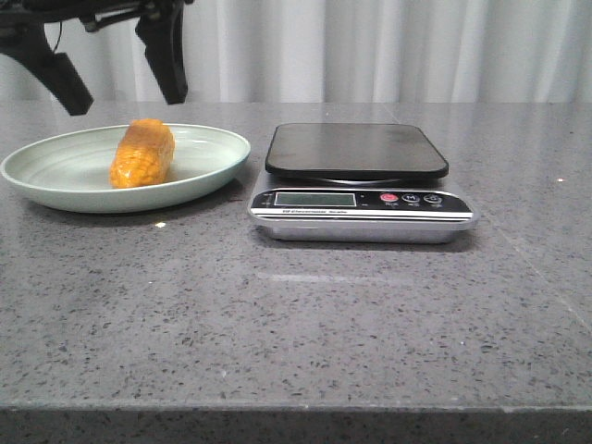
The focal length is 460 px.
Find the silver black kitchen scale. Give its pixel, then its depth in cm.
(343, 178), 32.3 cm
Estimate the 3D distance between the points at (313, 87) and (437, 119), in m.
0.25
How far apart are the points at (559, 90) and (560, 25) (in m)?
0.10
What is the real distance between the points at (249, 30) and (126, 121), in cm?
29.6
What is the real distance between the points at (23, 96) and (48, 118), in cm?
6.6
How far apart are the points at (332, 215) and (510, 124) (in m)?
0.68
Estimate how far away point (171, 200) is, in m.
0.32
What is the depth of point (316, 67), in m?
0.74
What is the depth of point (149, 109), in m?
0.77
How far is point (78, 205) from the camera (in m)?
0.31
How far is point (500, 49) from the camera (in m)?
0.80
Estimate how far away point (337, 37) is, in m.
0.80
